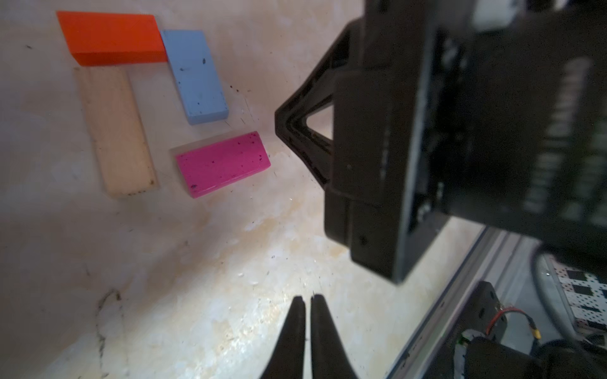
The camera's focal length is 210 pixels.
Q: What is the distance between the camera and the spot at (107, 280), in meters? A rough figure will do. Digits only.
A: 0.13
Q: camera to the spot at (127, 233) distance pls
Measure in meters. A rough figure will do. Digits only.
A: 0.14
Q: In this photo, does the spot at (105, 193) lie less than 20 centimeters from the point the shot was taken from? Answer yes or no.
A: Yes
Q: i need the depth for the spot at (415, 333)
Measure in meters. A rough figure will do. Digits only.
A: 0.24
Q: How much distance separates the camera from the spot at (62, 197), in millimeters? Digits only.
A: 125
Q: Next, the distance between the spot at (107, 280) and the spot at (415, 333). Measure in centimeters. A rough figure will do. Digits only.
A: 28
